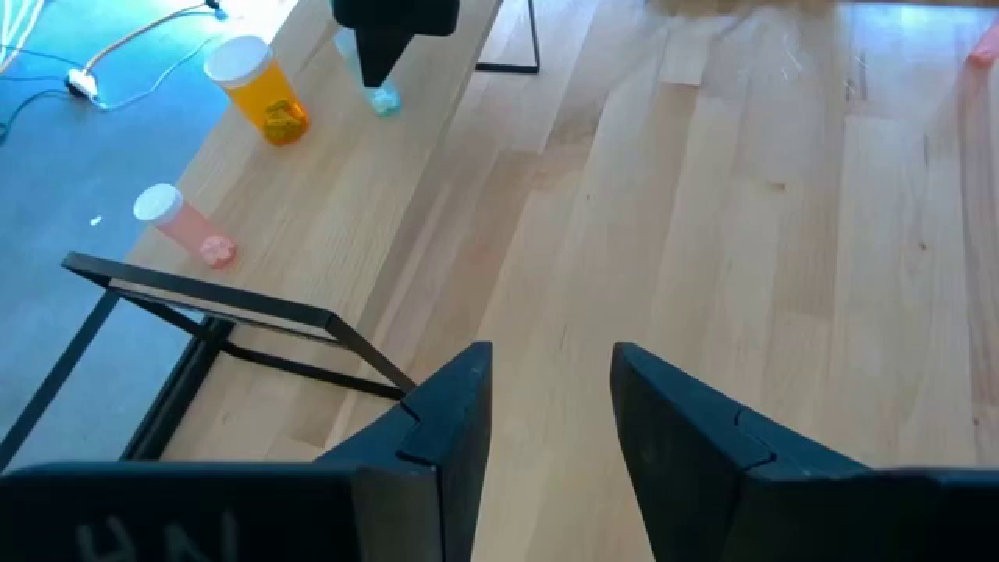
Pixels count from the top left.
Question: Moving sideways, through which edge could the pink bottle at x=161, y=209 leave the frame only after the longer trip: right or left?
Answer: right

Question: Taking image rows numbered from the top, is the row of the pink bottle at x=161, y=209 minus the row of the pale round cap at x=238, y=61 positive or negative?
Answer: positive

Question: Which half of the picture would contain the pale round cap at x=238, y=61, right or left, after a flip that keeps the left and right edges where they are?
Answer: left

